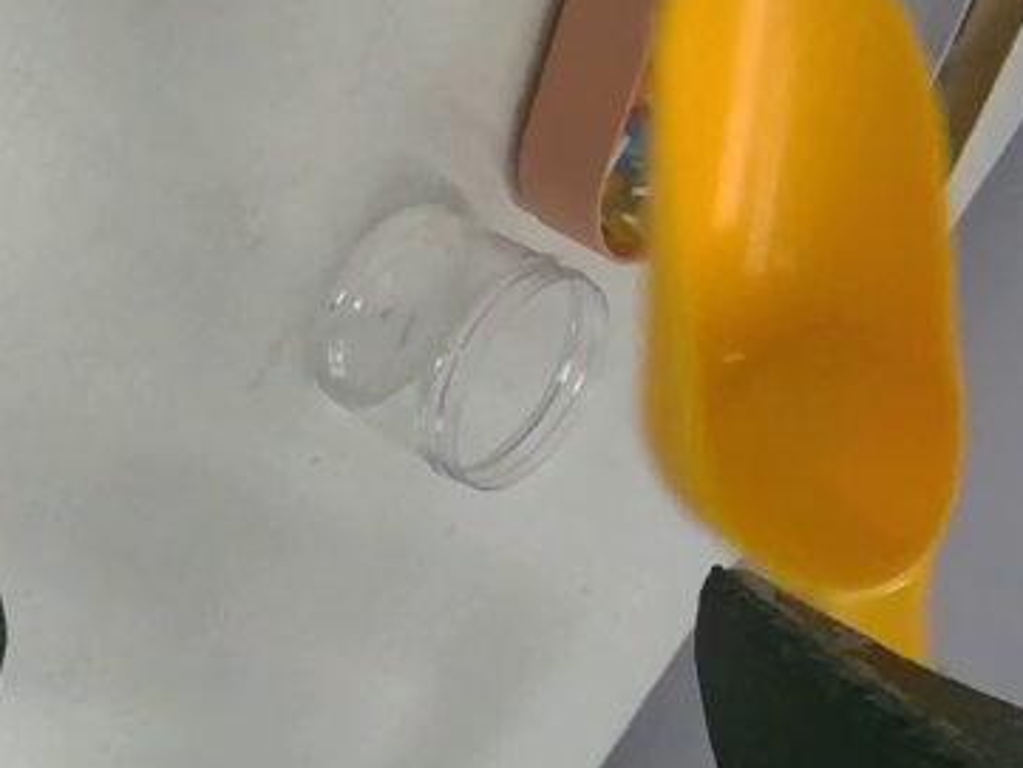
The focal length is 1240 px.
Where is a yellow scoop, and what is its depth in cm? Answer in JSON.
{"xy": [800, 253], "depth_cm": 22.1}
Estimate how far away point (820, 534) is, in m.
0.219
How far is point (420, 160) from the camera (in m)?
0.422
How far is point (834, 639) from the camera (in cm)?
11.3
